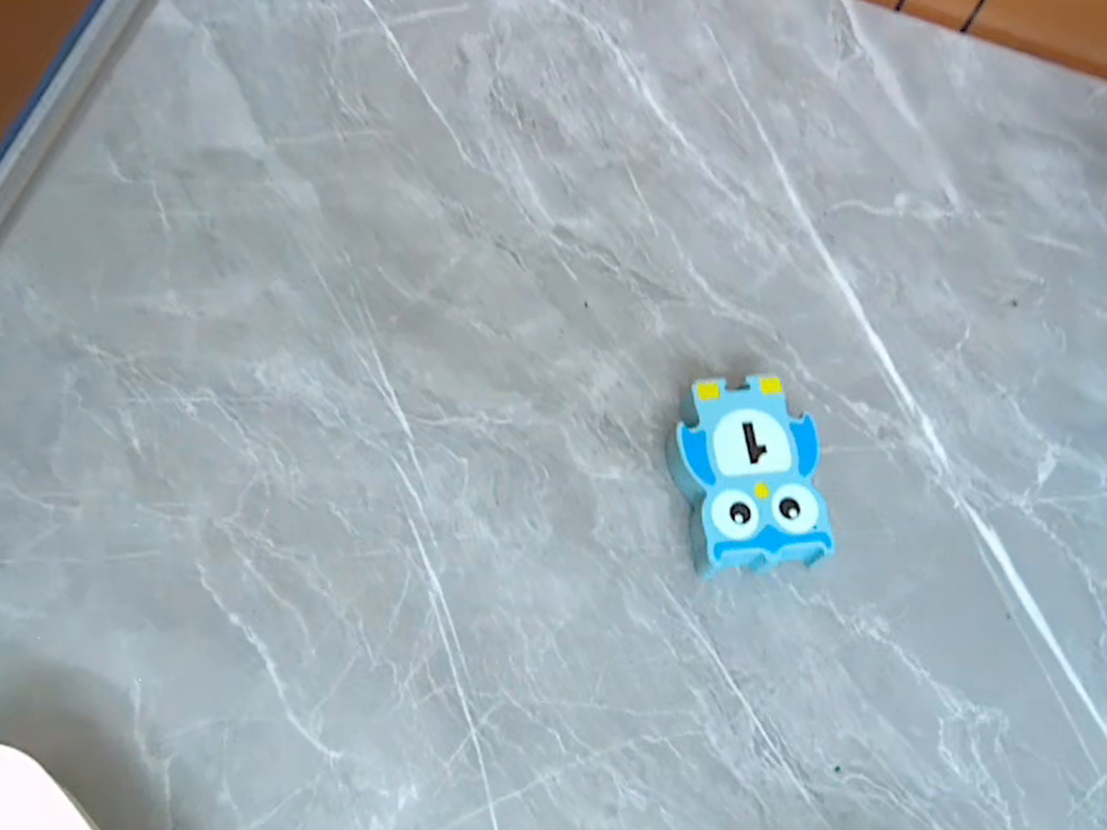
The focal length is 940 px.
- the blue owl block breadth: 0.05 m
- the blue owl block z distance from camera: 0.35 m
